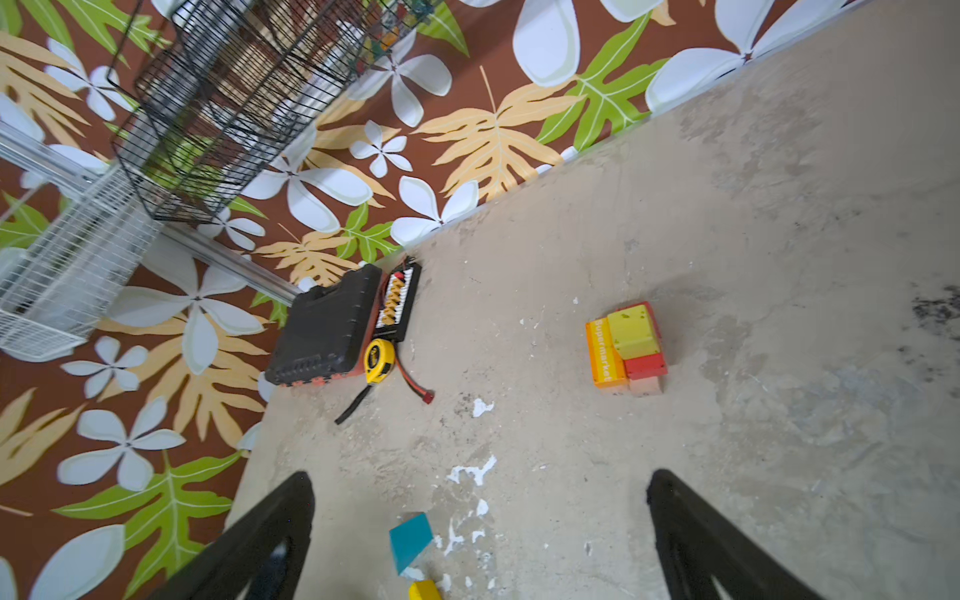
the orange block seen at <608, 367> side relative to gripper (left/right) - Right
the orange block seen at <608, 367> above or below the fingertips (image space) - Above
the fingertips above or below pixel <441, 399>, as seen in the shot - Below
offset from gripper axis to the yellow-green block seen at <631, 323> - Right: 125 mm / down: 51 mm
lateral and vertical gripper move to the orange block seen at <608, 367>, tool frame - Right: 116 mm / down: 97 mm
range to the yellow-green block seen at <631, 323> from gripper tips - 216 mm
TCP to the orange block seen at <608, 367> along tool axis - 175 mm
